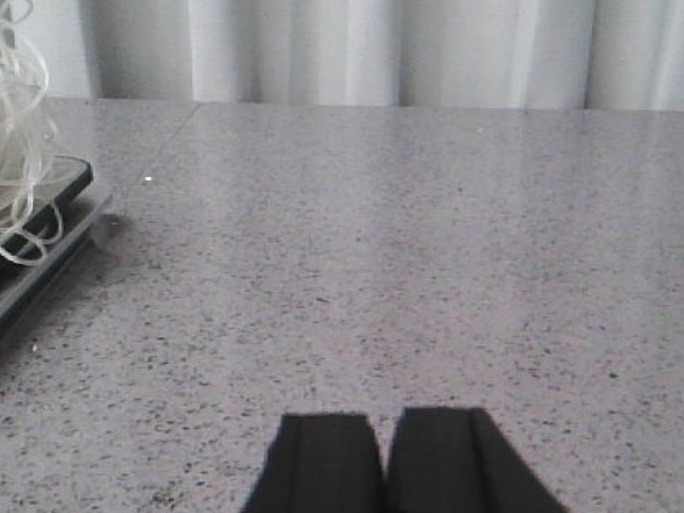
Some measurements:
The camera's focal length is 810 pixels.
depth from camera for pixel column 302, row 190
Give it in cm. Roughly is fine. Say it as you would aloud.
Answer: fifty centimetres
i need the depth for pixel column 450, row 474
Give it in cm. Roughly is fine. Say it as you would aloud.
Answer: nine centimetres
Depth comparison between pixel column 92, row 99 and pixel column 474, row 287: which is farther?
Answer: pixel column 92, row 99
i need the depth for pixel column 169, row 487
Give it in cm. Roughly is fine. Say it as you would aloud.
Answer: twenty-five centimetres
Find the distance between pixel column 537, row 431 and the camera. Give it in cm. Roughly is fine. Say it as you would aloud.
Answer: twenty-eight centimetres
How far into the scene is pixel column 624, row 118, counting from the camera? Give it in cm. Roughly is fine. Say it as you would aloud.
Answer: sixty-seven centimetres
